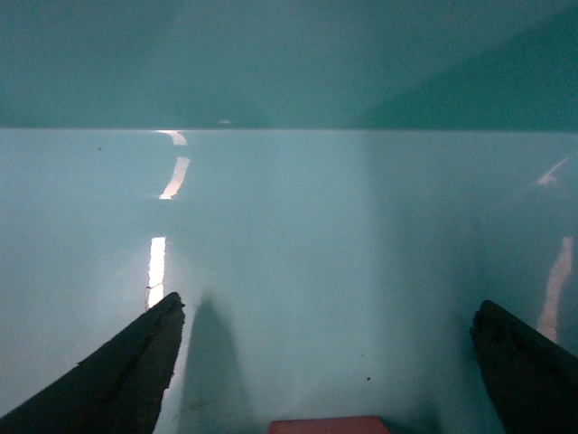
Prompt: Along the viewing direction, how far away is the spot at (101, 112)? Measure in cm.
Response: 11.6 centimeters

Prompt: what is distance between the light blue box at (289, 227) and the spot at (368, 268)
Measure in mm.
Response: 28 millimeters

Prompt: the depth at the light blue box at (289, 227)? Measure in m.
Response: 0.116 meters

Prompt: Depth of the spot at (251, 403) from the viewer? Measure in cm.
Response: 10.2 centimeters

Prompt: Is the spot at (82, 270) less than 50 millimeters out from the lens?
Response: No

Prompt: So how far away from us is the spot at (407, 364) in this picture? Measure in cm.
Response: 10.4 centimeters

